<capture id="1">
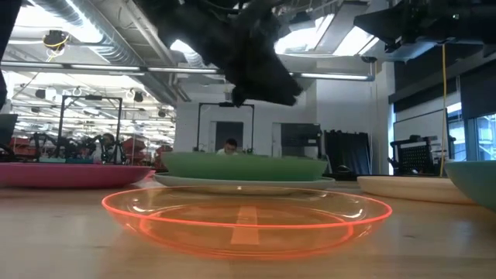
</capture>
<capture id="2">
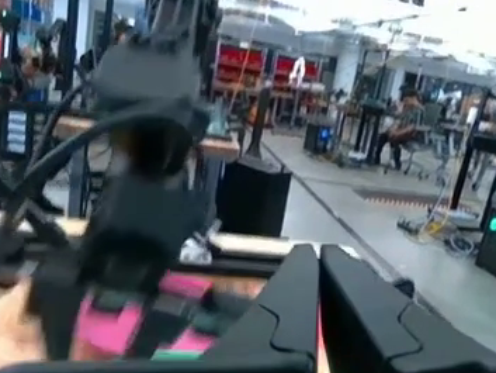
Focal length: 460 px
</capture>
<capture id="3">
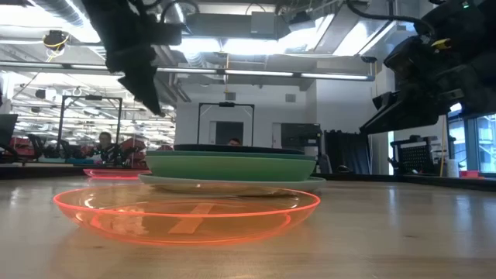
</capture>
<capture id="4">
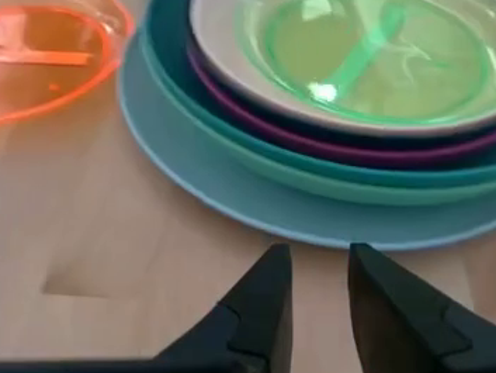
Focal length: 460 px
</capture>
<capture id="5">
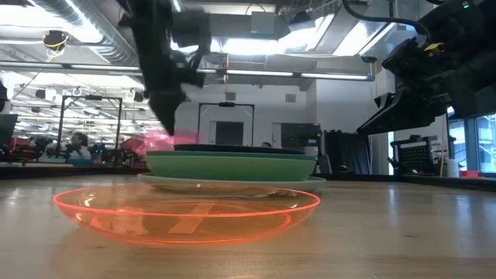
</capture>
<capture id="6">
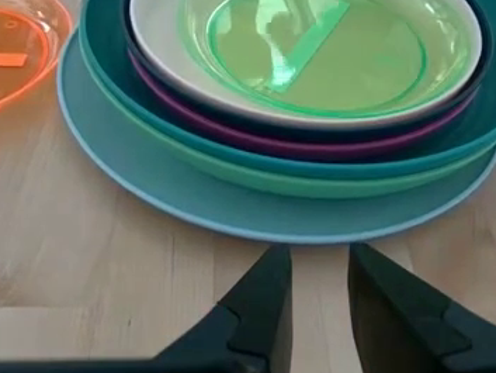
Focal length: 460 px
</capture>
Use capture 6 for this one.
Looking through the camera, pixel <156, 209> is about 0.22 m away.
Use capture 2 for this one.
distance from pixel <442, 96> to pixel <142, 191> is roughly 5.08 m
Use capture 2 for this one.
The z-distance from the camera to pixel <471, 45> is 4.59 m.
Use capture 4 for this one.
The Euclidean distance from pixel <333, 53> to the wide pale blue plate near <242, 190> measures 0.09 m.
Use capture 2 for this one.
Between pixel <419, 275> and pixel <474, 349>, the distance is 3.13 m.
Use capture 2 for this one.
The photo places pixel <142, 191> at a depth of 0.26 m.
